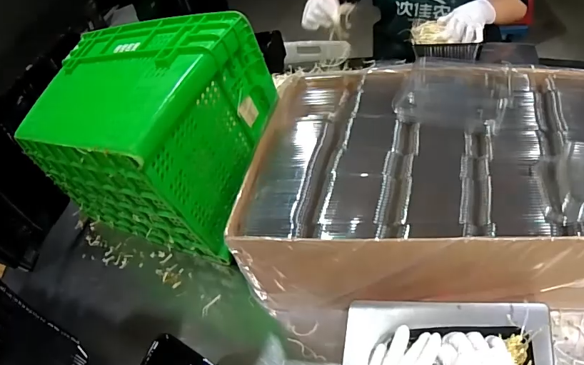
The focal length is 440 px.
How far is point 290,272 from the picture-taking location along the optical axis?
66.9 cm

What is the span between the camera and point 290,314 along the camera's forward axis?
2.529 feet

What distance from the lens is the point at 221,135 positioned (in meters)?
0.819

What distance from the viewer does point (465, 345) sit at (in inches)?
18.03

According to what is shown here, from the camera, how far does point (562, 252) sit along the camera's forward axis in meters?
0.507

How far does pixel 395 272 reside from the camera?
0.604 metres

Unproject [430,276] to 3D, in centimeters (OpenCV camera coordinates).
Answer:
(19.4, 13.3, 59.1)

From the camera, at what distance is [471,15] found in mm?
907

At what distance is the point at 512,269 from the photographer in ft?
1.812

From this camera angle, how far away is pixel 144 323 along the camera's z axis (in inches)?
34.41
